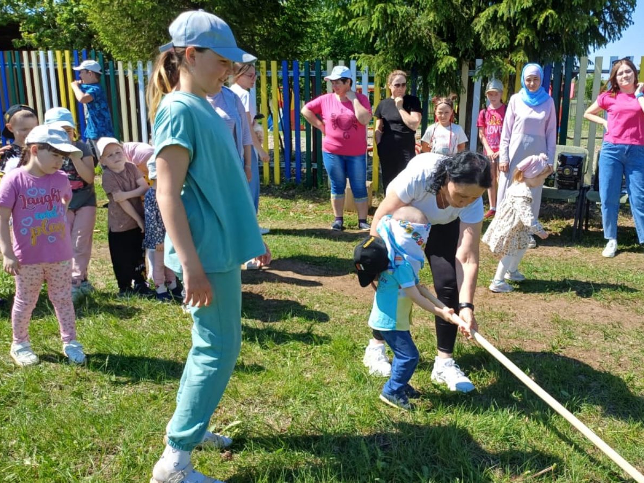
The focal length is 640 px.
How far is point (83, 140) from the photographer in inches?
455

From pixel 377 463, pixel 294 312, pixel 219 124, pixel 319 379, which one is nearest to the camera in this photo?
pixel 219 124

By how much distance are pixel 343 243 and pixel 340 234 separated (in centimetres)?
45

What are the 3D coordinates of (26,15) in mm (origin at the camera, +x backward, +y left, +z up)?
(-20216, 9103, 6965)

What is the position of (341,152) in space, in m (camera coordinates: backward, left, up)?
(-7.58, -0.23, 1.04)

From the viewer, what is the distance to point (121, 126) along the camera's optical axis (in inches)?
464

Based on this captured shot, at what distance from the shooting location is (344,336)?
4435mm

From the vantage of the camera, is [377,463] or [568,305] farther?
[568,305]

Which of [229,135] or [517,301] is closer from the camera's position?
[229,135]

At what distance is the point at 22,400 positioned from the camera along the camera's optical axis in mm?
3594

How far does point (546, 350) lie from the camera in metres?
4.31

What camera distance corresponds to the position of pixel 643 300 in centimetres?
532

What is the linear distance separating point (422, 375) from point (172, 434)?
1.70m

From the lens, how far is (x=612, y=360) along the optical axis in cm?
413

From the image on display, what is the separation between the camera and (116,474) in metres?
2.98

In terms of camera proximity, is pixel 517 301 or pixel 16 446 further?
pixel 517 301

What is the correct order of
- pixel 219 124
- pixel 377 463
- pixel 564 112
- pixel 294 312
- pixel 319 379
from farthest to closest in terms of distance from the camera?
pixel 564 112
pixel 294 312
pixel 319 379
pixel 377 463
pixel 219 124

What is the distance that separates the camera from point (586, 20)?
8.06 m

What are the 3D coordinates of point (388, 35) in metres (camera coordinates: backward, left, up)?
(-8.81, -0.91, 2.82)

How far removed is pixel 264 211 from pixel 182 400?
644 cm

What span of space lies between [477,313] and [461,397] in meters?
1.47

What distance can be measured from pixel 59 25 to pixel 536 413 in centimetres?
2055

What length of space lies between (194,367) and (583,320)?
336 cm
